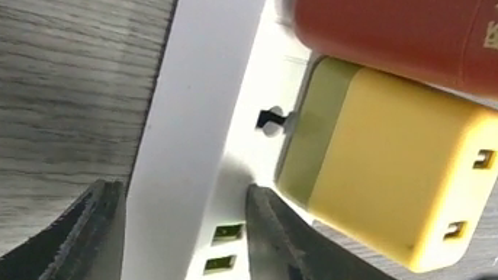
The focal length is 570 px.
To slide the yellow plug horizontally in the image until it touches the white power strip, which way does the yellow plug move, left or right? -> Left.
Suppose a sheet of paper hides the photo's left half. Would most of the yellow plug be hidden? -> No.
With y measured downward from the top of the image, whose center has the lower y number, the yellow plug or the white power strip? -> The white power strip.
